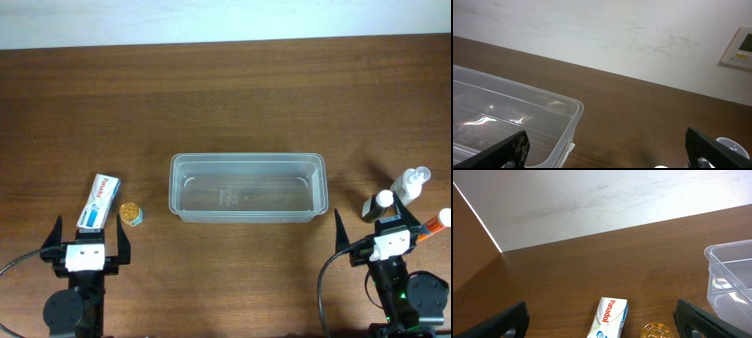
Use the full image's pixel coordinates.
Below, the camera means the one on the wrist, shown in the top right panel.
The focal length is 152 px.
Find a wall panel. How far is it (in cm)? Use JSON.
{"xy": [738, 48], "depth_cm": 50.6}
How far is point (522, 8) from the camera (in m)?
0.586
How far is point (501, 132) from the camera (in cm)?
29.0
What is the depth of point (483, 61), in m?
0.530
